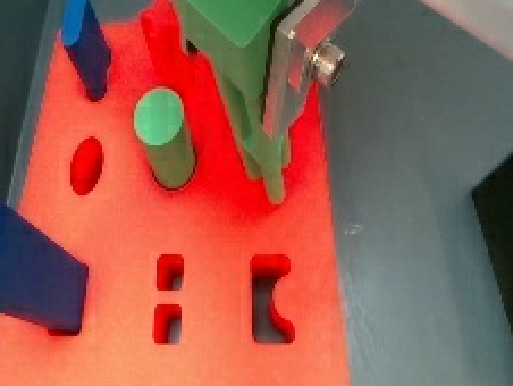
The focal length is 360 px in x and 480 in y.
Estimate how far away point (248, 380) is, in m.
0.21
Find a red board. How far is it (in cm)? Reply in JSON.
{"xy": [221, 228], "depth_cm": 24.9}
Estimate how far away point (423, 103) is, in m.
0.33
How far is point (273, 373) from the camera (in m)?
0.21
